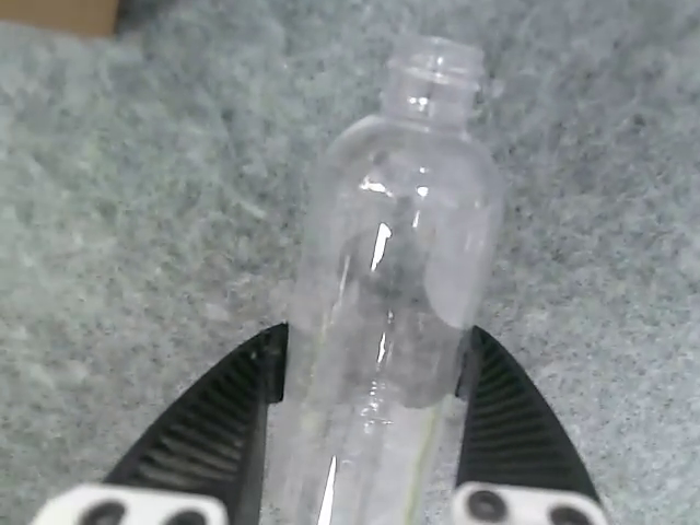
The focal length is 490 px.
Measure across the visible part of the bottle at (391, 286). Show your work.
Physical size ≈ 5.0 cm
Opposite edges: (298, 269), (478, 302)
Apparent size = sqrt((478 - 298)^2 + (302 - 269)^2) = 183 px
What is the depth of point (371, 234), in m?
0.12
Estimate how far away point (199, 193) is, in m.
0.13
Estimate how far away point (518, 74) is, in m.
0.12
